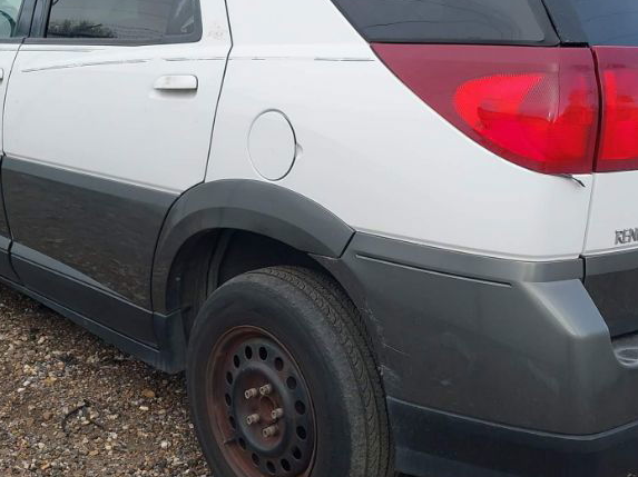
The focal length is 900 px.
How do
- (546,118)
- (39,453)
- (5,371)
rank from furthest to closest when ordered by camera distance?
(5,371) → (39,453) → (546,118)

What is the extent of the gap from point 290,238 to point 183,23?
2.67ft

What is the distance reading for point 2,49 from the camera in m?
3.39

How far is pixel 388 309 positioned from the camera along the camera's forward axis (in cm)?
205

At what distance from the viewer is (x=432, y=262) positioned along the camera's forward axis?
6.43ft

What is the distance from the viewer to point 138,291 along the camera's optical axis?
9.31 ft

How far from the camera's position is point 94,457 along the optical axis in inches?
116

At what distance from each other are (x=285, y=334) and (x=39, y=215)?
1352mm

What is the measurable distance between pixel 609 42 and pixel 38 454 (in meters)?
2.18

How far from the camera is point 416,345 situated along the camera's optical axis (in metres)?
2.02

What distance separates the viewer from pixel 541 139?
6.03 feet

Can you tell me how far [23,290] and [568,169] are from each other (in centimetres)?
238

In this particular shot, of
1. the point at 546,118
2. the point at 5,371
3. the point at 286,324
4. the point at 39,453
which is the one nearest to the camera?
the point at 546,118

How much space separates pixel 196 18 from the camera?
2592 millimetres

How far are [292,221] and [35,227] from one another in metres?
1.41

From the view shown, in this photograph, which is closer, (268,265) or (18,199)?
(268,265)

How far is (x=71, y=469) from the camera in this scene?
2.88 meters

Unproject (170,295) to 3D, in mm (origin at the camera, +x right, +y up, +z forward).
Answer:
(-443, -171, 2730)

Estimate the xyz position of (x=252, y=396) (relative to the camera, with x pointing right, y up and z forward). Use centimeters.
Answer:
(-18, -43, 244)

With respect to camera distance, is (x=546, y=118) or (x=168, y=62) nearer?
(x=546, y=118)

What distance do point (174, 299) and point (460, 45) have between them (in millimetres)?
1242

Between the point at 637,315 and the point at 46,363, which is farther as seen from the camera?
the point at 46,363

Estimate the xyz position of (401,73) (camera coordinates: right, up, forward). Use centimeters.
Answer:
(19, 37, 202)
